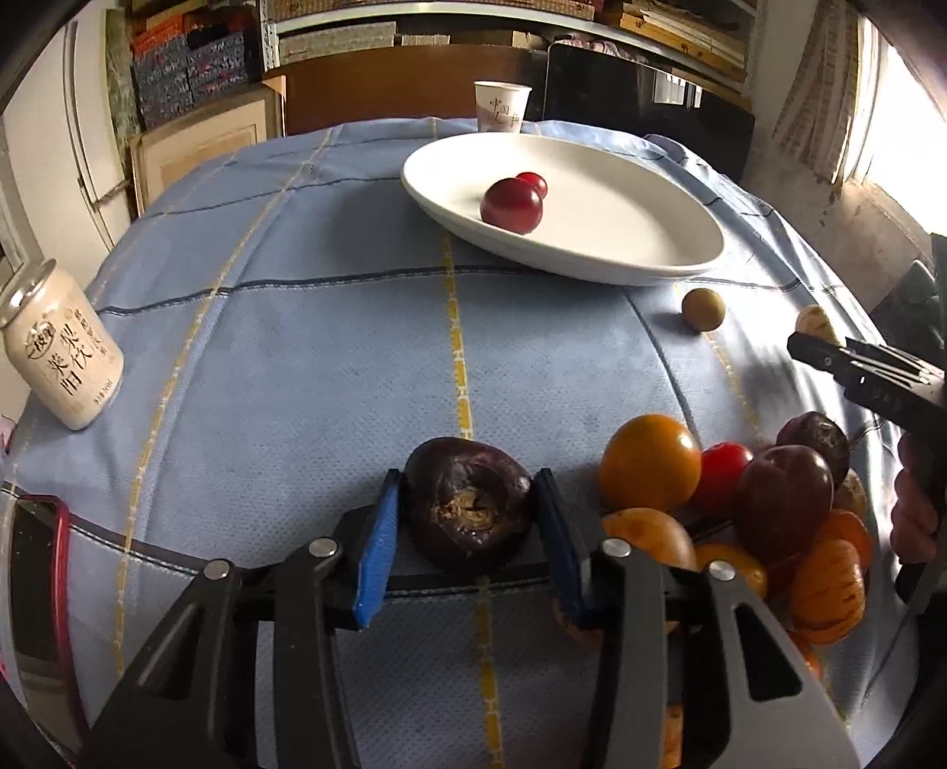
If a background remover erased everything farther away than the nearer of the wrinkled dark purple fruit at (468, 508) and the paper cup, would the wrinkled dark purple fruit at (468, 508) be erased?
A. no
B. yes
A.
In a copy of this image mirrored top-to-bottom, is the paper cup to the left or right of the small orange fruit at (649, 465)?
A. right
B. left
B.
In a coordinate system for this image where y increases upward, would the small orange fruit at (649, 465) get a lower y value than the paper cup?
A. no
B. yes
B.
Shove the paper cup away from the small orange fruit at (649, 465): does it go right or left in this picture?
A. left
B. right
A.
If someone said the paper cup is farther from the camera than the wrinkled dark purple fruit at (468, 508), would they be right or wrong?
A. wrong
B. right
B.
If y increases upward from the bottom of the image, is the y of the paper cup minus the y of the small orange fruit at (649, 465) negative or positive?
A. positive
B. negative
A.
